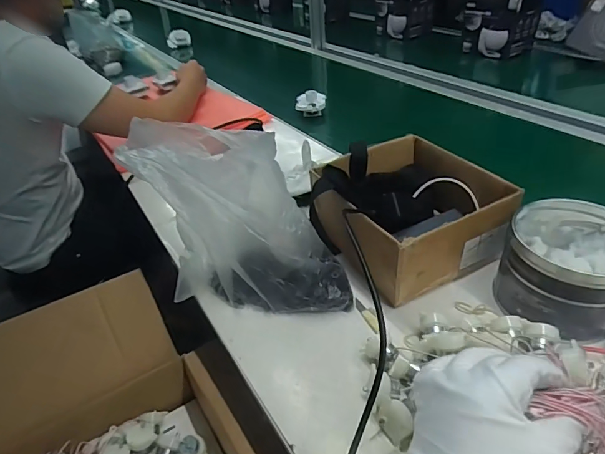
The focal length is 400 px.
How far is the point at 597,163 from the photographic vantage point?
1.347 m

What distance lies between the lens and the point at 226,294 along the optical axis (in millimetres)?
506

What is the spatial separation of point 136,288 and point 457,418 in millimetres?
437

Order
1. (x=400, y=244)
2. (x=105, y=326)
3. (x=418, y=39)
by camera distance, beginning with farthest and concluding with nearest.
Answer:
(x=418, y=39) > (x=105, y=326) > (x=400, y=244)

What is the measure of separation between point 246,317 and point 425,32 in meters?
1.343

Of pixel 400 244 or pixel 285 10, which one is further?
pixel 285 10

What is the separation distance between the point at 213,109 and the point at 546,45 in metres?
1.053

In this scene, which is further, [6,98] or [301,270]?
[6,98]

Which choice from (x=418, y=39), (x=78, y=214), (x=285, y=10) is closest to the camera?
(x=78, y=214)

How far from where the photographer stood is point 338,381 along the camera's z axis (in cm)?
41.9

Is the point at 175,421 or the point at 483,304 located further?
the point at 175,421

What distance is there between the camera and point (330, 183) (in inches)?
19.55

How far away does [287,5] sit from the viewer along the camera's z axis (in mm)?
2003

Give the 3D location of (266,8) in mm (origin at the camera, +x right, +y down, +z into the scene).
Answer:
(-186, -1113, 2039)

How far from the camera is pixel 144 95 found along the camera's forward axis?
1078 mm

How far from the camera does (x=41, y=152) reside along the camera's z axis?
76.4 centimetres

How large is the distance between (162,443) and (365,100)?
1341 mm

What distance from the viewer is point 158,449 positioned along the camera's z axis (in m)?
0.504

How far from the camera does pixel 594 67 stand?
1229 mm

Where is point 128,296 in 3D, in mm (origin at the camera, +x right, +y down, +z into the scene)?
(-234, 93, 537)

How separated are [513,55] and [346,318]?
3.488 feet

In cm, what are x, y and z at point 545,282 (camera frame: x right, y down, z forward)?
(25.0, 5.7, 41.3)

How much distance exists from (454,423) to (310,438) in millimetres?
174
